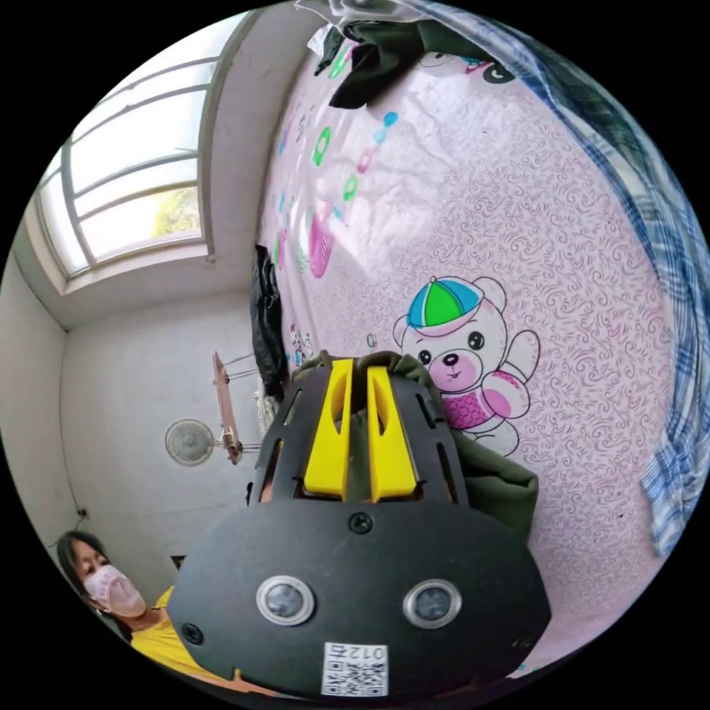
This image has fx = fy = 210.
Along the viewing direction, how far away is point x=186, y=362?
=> 133.6 cm
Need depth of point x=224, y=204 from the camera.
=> 93.4 cm
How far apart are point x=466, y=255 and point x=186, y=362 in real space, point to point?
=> 190.0 cm
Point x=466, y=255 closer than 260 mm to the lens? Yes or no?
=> yes
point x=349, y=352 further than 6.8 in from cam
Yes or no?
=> yes
